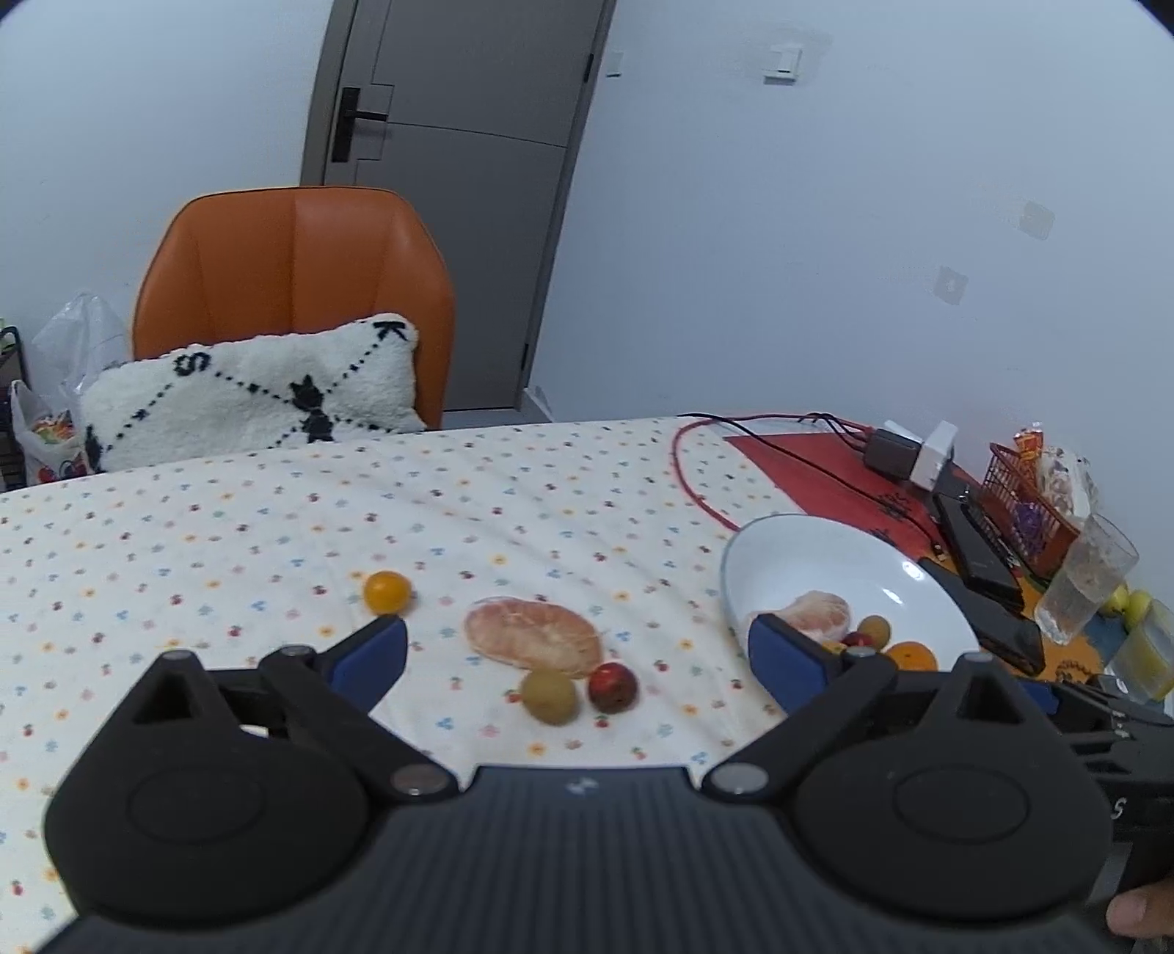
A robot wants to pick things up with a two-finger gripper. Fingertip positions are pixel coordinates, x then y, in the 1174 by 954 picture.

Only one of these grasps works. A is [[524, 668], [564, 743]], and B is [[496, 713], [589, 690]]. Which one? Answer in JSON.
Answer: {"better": "A", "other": "blocked"}

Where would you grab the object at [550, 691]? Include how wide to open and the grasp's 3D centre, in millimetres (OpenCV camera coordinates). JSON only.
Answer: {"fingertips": [[533, 660], [563, 752]], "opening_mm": 56, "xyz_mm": [-16, 105, 253]}

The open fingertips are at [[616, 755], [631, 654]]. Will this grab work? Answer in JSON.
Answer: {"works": true}

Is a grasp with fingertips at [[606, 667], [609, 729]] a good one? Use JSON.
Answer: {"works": true}

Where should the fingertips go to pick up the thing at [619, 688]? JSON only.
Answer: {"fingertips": [[599, 658], [616, 740]]}

